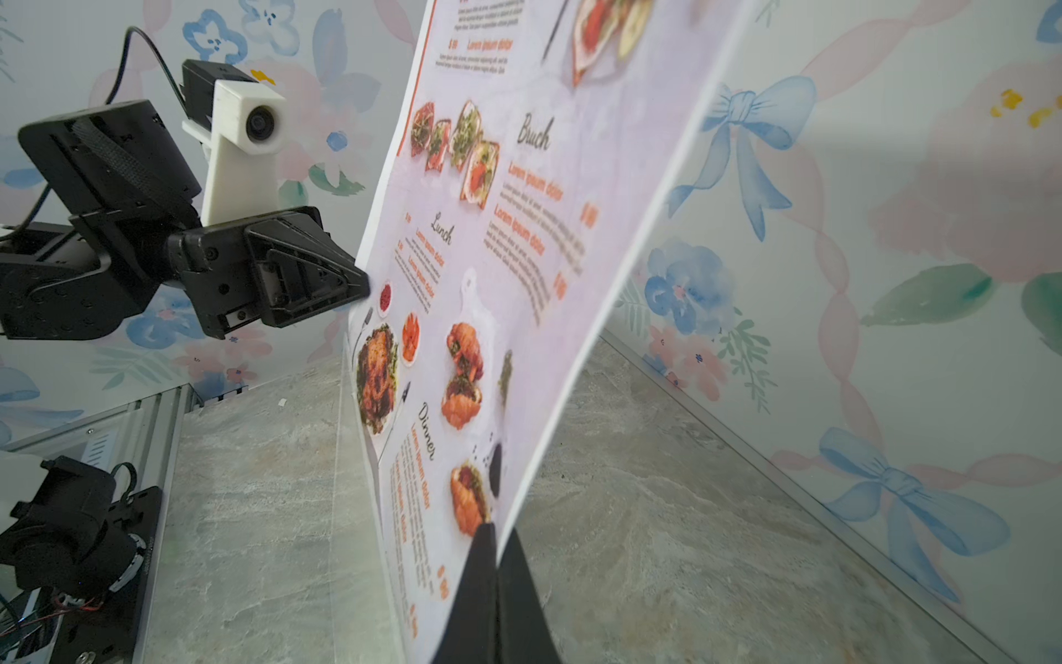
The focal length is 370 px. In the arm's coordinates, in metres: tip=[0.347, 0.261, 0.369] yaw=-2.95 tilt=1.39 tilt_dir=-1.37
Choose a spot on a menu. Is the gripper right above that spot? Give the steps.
Menu: pixel (558, 95)
Where the gripper would land: (510, 544)
Gap right in the image ≈ 0.015 m
Gap up in the image ≈ 0.065 m
Image right, in the arm's axes = (cos(yaw), sin(yaw)) = (cos(-2.95), sin(-2.95)) = (-0.982, -0.190)
Image up, in the arm's axes = (-sin(yaw), cos(yaw)) = (0.190, -0.982)
Move = gap right × image right + gap up × image up = 0.015 × (-0.982, -0.190) + 0.065 × (0.190, -0.982) = (-0.002, -0.067) m
New position = tip + move = (0.347, 0.261) + (-0.002, -0.067) = (0.345, 0.194) m
Length of the move = √((-0.002)² + (-0.067)²) = 0.067 m
Lined up (within 0.02 m)? 0.067 ≥ 0.02, so no
